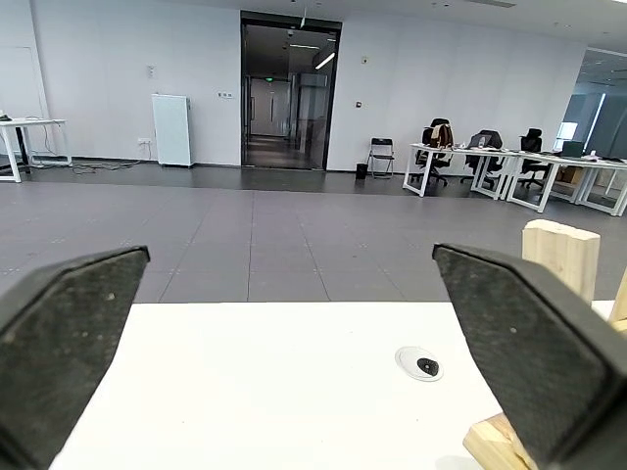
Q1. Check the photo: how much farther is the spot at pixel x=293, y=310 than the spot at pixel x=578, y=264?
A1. 12 inches

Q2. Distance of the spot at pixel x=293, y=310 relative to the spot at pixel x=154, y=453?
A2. 10 inches

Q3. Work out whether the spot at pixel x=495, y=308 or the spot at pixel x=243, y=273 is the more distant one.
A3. the spot at pixel x=243, y=273

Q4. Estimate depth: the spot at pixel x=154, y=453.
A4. 11 inches

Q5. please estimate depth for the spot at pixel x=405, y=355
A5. 16 inches

